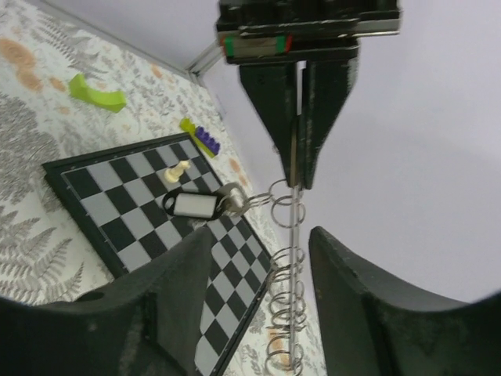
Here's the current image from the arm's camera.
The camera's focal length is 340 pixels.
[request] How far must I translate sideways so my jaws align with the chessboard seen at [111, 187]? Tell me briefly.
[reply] Estimate: 7.2 inches left.
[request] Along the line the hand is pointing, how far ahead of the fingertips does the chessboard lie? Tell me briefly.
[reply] Close to 7.5 inches.
